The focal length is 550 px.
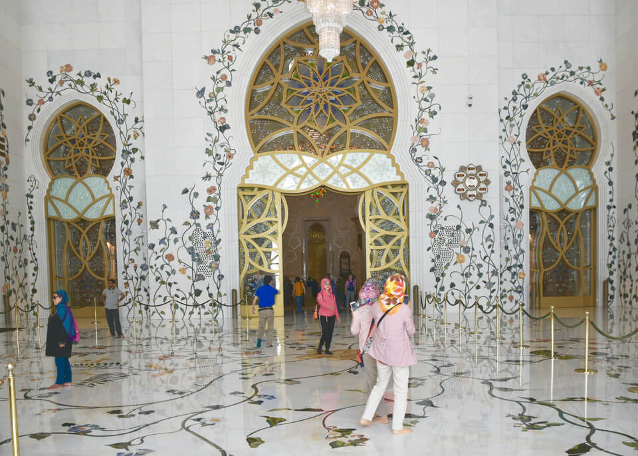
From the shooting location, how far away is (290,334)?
8.26 meters

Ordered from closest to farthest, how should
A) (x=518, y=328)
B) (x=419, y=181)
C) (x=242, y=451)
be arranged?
1. (x=242, y=451)
2. (x=518, y=328)
3. (x=419, y=181)

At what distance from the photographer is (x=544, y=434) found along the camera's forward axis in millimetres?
3572

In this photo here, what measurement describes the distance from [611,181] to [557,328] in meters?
4.02

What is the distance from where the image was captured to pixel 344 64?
1053 cm

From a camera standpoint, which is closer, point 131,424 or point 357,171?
point 131,424

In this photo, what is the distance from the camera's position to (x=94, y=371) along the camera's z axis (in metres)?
5.79

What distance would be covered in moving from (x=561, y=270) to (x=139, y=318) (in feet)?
26.7

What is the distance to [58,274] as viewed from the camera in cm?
1080

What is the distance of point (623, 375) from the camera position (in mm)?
5117

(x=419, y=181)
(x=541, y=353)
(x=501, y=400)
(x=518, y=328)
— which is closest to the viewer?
(x=501, y=400)

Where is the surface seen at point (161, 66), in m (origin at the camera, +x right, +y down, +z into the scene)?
(-2.88, -2.94, 10.11)

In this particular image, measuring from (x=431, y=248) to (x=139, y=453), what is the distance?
24.5ft

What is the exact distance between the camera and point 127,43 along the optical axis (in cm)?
1048

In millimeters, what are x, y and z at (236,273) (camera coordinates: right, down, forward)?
(-1512, 832, 10133)

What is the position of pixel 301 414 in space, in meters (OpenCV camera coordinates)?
(-0.13, 1.38, 4.09)

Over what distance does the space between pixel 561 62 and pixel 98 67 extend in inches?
347

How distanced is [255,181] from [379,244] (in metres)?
2.59

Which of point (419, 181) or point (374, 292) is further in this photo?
point (419, 181)

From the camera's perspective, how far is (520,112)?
34.5 ft

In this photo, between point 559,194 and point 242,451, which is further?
point 559,194

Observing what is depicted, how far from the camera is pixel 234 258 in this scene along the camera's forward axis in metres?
10.1

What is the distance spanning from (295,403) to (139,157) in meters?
7.34
